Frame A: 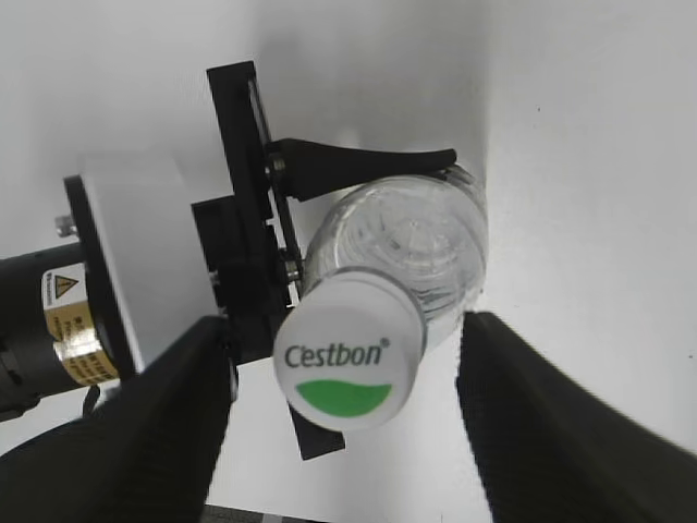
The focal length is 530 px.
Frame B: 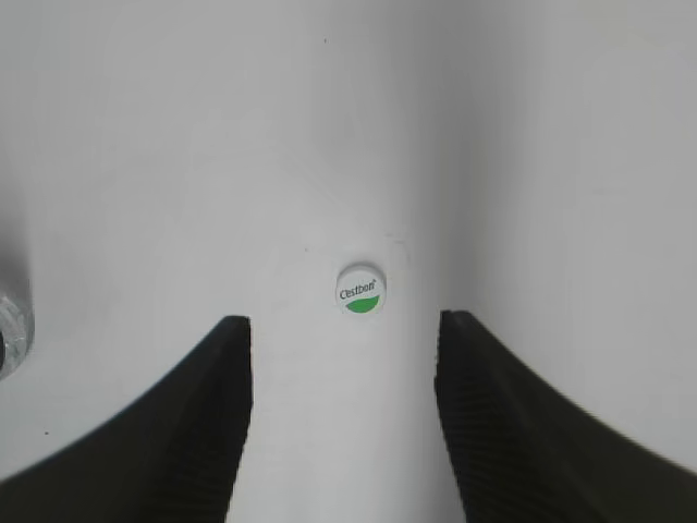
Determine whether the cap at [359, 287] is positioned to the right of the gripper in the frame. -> yes
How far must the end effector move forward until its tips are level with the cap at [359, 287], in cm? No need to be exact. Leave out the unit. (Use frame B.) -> 18
